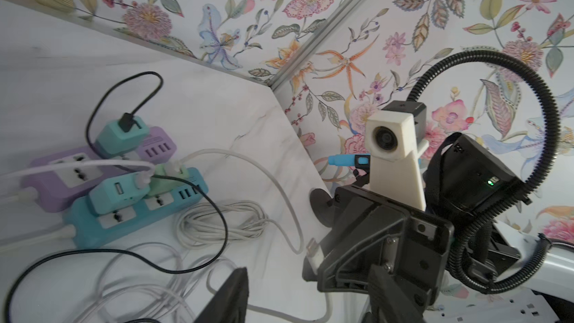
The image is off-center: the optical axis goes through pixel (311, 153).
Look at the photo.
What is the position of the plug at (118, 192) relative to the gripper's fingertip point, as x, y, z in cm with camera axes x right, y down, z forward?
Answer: (-19.8, -1.0, 14.2)
